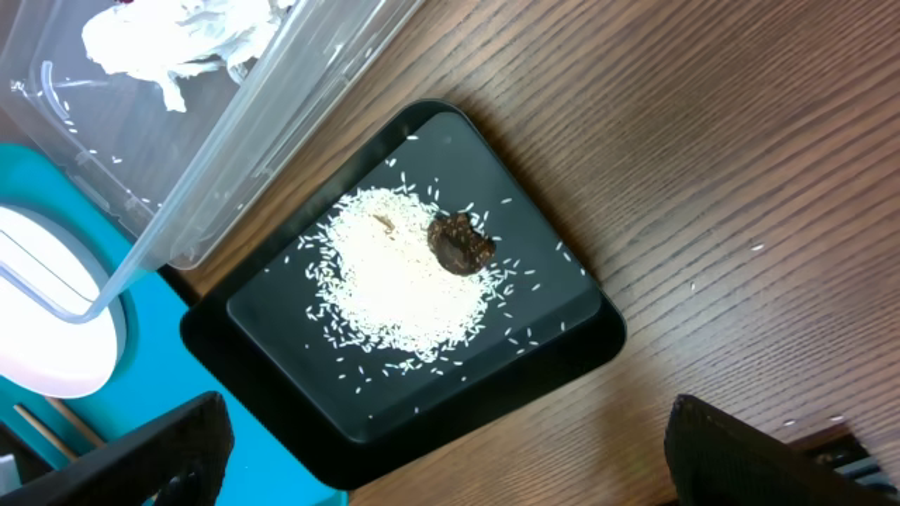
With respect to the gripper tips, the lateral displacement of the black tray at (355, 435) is 78 mm left.
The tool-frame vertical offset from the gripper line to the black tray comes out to 231 mm down.
